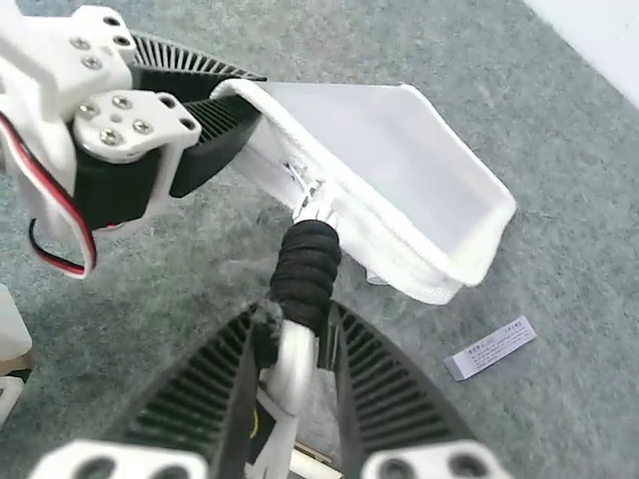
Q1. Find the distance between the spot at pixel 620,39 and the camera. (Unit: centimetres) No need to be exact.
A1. 42 cm

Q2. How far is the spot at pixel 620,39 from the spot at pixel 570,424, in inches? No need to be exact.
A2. 14 in

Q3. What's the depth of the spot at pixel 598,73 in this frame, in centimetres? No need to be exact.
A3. 42 cm

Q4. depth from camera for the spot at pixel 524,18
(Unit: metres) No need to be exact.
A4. 0.44 m

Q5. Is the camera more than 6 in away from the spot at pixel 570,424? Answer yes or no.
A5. yes

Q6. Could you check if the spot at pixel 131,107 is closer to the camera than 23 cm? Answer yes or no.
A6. yes

